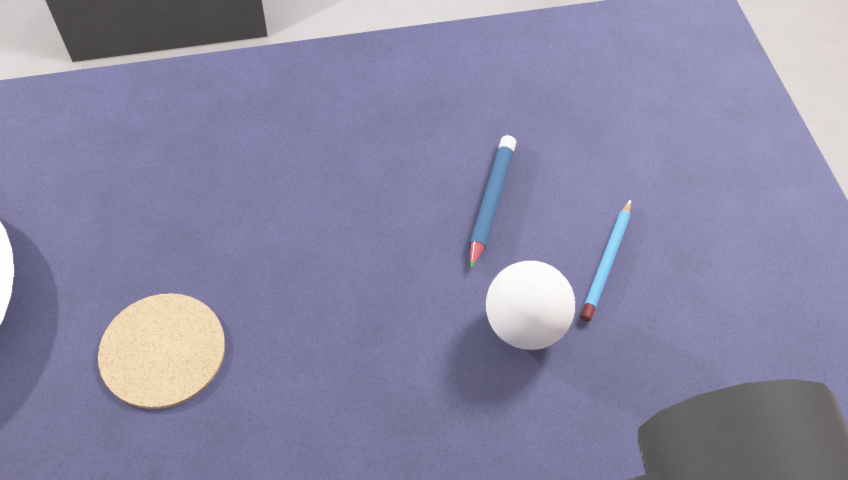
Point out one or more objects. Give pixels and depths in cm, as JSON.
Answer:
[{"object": "coaster", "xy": [161, 351], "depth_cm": 67.5}, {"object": "pen", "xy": [606, 264], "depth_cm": 72.1}]

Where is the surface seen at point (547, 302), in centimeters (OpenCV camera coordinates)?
(8.9, 4.5, 63.9)

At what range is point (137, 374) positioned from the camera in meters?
0.67

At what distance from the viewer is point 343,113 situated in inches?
31.80

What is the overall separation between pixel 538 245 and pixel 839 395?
0.838 feet

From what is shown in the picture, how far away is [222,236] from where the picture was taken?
73.5cm

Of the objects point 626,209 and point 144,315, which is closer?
point 144,315

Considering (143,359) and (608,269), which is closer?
(143,359)

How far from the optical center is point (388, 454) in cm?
64.2

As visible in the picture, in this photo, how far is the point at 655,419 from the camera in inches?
14.30

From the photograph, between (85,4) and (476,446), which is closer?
(476,446)

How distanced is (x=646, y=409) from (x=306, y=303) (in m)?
0.27

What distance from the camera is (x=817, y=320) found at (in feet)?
2.33

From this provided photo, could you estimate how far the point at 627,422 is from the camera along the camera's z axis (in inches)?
25.98

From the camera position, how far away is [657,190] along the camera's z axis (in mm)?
772

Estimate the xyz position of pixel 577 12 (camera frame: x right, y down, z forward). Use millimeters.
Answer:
(152, -226, 884)

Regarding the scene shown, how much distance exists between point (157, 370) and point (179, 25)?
5.054 ft

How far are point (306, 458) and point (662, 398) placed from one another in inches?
10.56
